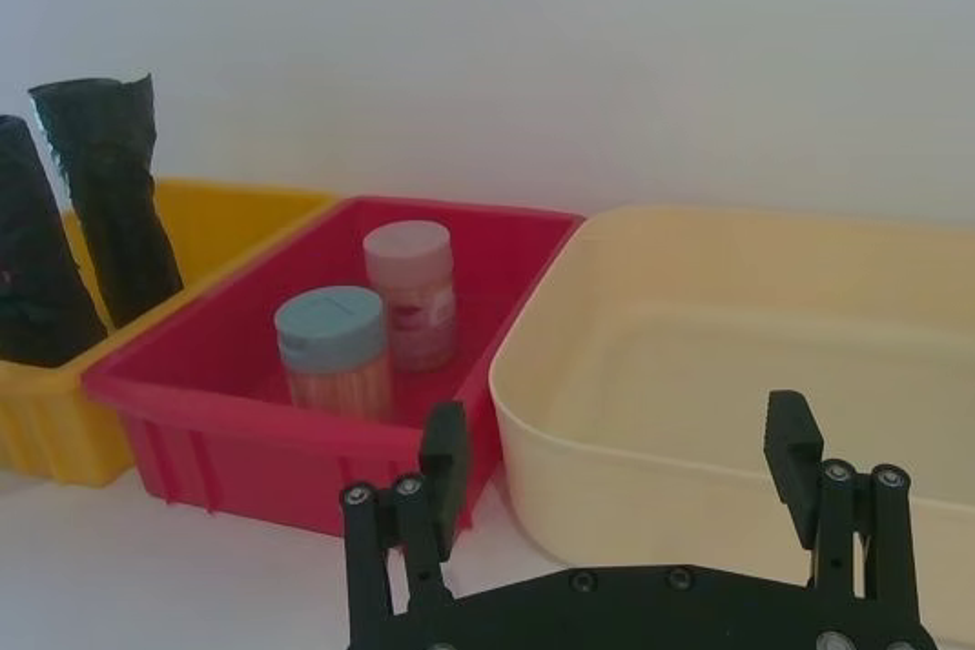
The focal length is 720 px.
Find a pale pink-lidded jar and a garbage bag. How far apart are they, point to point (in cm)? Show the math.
Pale pink-lidded jar: at (407, 255), depth: about 35.9 cm
Garbage bag: at (95, 119), depth: about 37.4 cm
Difference in the image plane: about 18.3 cm
Depth difference = 37.4 - 35.9 = 1.5 cm
Straight-line distance = sqrt(difference in the image plane^2 + depth difference^2) = sqrt(18.3^2 + 1.5^2) = 18.4 cm
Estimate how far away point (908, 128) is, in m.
0.409
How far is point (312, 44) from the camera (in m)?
0.514
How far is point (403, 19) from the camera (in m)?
0.483
